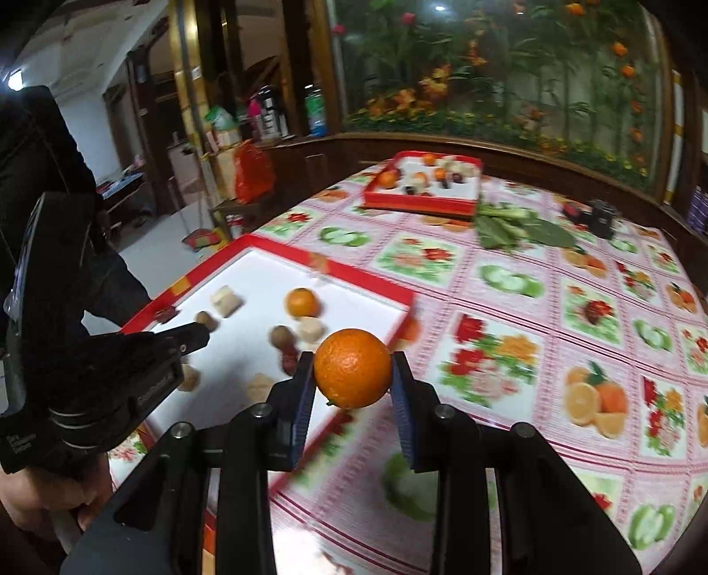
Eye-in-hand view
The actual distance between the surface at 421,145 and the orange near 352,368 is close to 1305 millimeters.
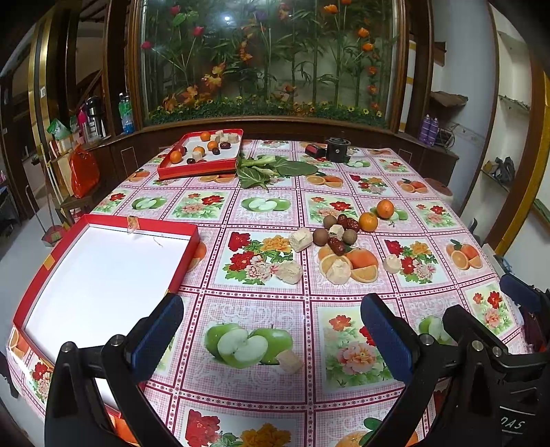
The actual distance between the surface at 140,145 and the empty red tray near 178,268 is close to 1427 millimeters.
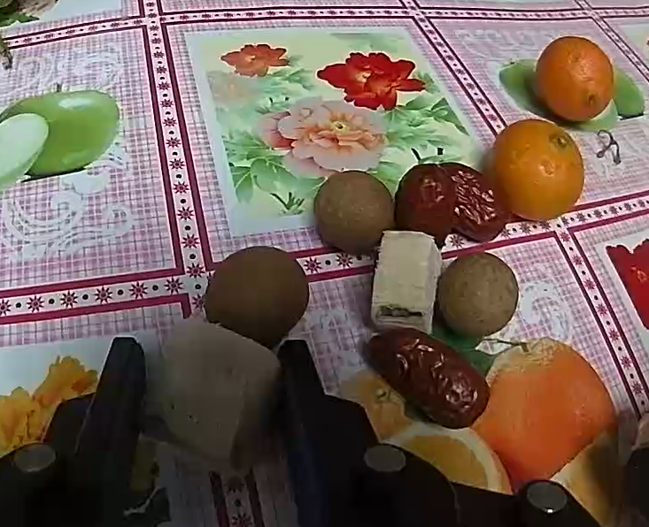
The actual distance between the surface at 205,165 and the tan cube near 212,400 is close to 84 millimeters.
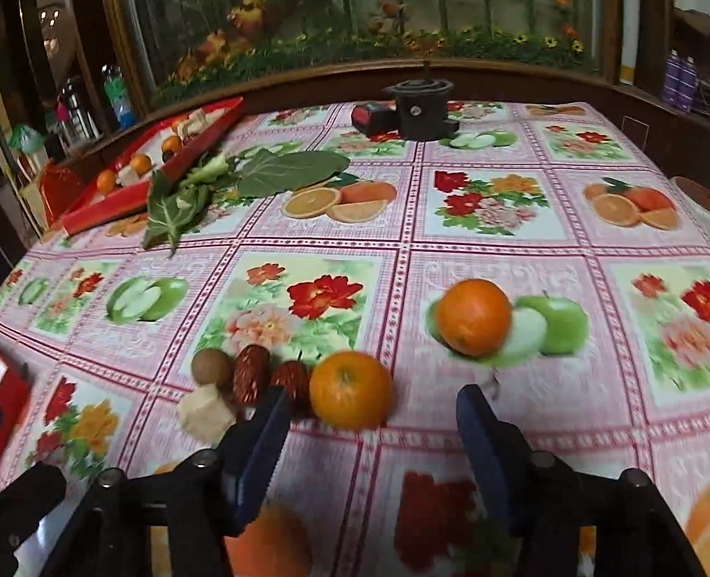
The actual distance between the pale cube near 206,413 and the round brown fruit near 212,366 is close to 23 millimeters.
